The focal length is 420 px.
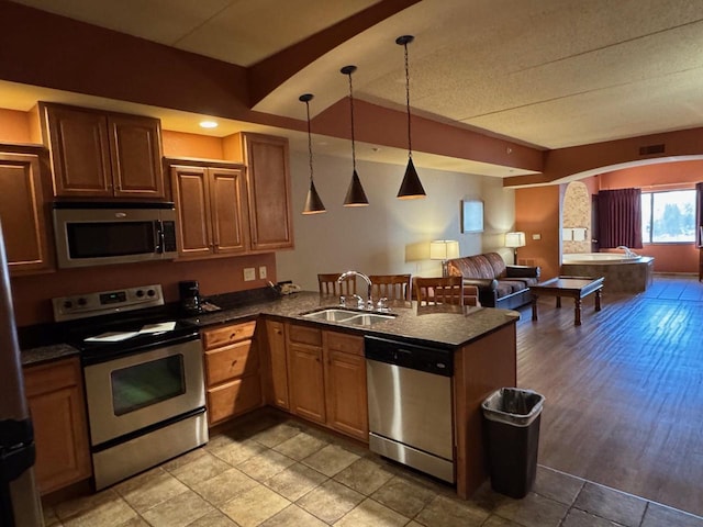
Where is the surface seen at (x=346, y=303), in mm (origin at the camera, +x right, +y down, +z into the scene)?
(-42, 337, 3518)

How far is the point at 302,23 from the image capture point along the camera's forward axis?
100 inches

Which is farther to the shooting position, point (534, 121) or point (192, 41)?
point (534, 121)

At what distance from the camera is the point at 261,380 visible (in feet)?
11.3

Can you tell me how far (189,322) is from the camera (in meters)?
3.07

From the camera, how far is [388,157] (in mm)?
5113

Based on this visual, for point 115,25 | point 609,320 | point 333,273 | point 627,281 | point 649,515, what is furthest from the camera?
point 627,281

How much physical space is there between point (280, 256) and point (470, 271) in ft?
12.2

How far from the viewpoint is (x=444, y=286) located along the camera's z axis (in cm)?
342

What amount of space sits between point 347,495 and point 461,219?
5.73m

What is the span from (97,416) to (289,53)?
8.65ft

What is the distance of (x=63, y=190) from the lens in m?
2.55

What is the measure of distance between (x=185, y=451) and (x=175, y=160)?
6.84 feet

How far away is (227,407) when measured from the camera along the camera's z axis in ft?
10.5

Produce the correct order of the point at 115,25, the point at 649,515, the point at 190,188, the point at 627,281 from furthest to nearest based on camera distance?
1. the point at 627,281
2. the point at 190,188
3. the point at 115,25
4. the point at 649,515

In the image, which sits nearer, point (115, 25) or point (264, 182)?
point (115, 25)

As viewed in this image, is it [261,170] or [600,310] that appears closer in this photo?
[261,170]

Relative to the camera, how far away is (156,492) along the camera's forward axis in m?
2.50

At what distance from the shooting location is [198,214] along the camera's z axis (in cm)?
324

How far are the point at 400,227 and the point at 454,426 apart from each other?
3.89m

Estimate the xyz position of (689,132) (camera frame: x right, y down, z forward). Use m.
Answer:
(4.86, -1.89, 6.01)

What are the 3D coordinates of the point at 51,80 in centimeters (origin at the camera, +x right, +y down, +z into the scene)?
(-167, -102, 233)

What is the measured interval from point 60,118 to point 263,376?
227 centimetres
